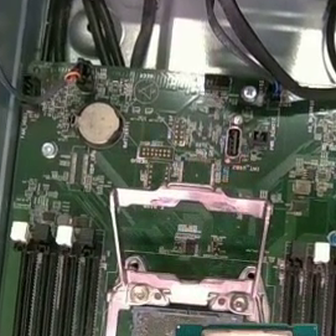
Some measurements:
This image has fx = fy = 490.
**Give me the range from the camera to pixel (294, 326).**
0.15 meters

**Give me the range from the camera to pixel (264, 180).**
0.23 meters

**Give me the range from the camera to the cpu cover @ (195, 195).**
0.23 meters

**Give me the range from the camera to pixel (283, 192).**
0.23 meters

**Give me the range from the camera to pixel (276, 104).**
0.24 meters

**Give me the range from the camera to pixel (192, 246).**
0.23 meters

